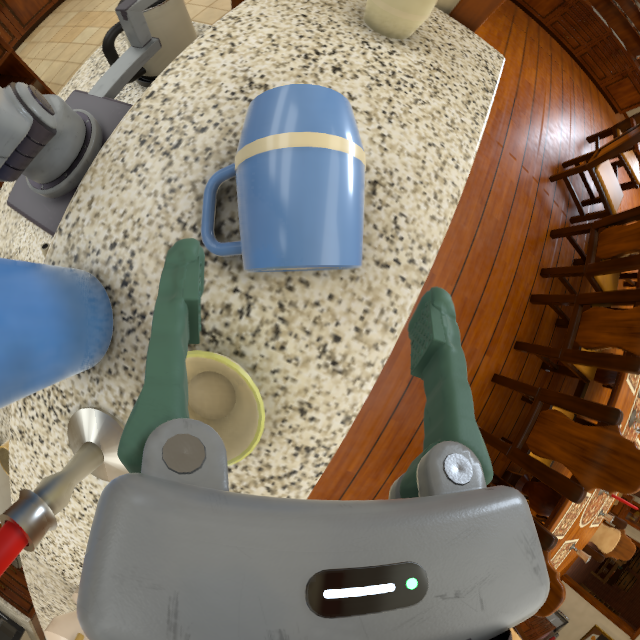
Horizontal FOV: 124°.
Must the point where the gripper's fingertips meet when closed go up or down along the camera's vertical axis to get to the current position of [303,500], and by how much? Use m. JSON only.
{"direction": "down", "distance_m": 0.046}

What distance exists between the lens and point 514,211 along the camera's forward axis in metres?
1.626

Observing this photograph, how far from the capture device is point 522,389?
4.546 feet

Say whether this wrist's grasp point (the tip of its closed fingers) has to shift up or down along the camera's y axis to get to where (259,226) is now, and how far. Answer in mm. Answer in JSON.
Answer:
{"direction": "up", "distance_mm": 43}

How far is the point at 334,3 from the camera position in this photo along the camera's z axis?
239 millimetres

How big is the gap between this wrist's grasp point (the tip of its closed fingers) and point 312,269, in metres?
0.126

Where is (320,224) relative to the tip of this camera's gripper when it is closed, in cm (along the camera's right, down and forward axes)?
(0.3, -4.2, 3.6)

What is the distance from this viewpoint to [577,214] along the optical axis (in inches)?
70.12

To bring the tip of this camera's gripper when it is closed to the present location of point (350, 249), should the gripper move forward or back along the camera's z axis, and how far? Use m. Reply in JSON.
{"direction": "forward", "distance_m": 0.051}

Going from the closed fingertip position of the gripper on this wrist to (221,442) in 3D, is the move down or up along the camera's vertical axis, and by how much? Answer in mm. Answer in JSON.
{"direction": "down", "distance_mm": 41}

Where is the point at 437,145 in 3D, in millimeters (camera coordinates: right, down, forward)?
(134, -199, 277)

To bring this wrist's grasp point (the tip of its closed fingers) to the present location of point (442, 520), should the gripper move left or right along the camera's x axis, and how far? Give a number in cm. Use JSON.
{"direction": "right", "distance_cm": 2.4}

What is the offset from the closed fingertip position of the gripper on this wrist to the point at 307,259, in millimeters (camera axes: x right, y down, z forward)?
(-5, -21, 39)

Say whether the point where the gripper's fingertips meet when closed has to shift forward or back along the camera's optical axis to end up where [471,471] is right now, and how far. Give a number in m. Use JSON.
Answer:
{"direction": "back", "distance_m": 0.073}

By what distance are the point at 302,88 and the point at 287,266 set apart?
0.412 feet

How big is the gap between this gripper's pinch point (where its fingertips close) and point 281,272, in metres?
0.130

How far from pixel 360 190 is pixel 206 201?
0.435 feet

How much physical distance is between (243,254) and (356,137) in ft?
0.376

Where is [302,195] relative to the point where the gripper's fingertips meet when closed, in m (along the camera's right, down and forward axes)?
(-0.008, -0.059, 0.030)

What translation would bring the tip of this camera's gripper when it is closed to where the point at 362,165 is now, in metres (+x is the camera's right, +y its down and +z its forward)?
(0.032, -0.094, 0.053)
